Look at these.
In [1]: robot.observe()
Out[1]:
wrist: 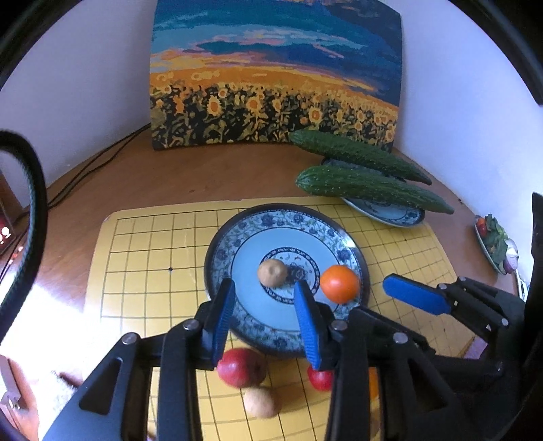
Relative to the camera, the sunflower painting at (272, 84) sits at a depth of 269 mm.
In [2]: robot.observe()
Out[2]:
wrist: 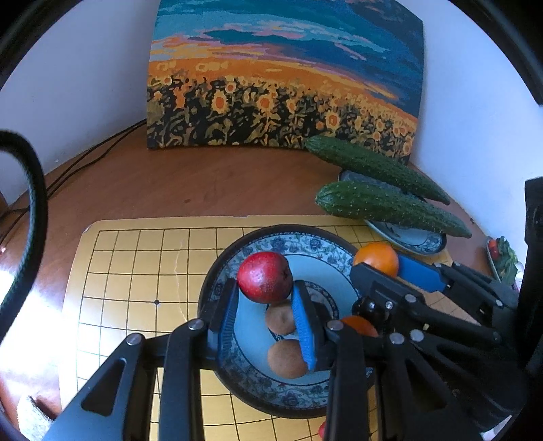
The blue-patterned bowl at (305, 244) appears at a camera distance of 175 mm.
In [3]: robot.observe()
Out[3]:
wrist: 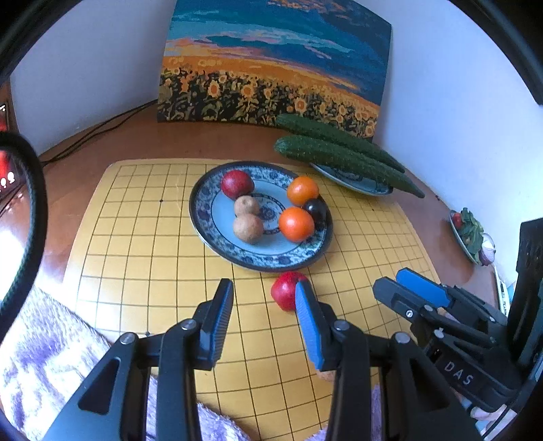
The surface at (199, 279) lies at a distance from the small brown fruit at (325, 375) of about 123 mm.
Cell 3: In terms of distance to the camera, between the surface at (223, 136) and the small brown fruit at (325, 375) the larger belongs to the surface at (223, 136).
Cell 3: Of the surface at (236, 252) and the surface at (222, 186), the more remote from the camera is the surface at (222, 186).
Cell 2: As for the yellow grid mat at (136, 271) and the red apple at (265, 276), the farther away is the yellow grid mat.
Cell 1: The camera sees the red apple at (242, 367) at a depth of 105 mm.
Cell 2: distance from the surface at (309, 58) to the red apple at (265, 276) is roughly 300 mm
